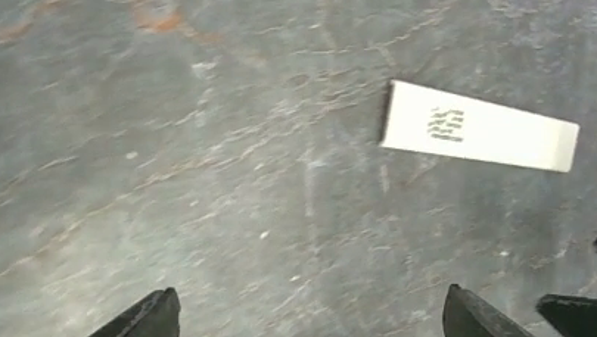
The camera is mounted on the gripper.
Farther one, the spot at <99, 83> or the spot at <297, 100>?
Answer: the spot at <297, 100>
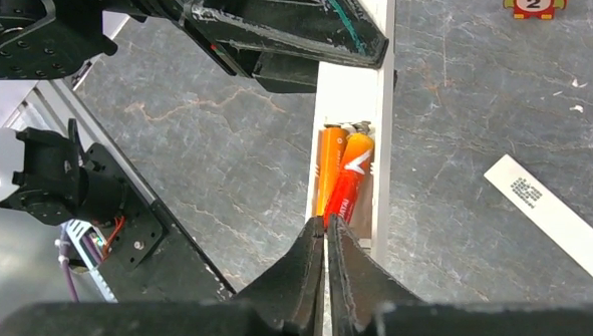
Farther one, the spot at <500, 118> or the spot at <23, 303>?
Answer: the spot at <23, 303>
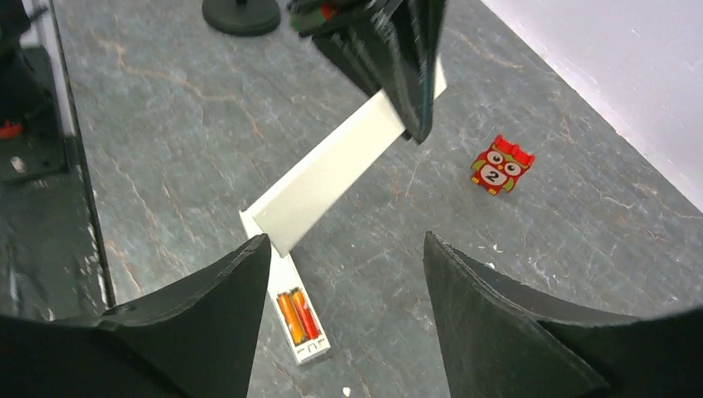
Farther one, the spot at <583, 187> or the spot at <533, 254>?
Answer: the spot at <583, 187>
